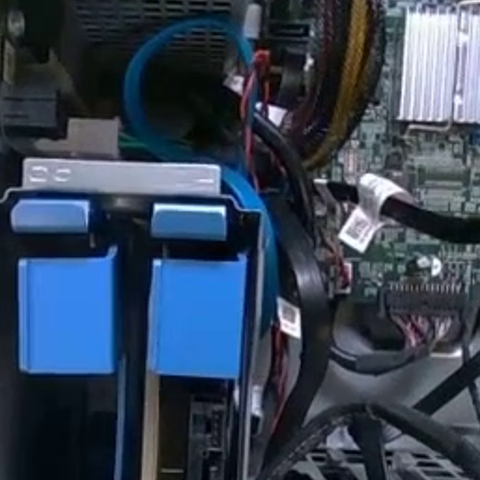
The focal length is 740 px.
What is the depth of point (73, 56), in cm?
21.8
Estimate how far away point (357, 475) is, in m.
0.27
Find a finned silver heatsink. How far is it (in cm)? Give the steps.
Position in the image: (460, 60)
Endpoints: (458, 121), (462, 6)
Span in pixels = √((462 − 458)² + (121 − 6)²) = 115 px
Physical span ≈ 4.3 cm
Depth = focal length × physical span ÷ span in pixels = 740 × 4.3 ÷ 115 = 27.7 cm
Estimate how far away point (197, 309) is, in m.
0.17
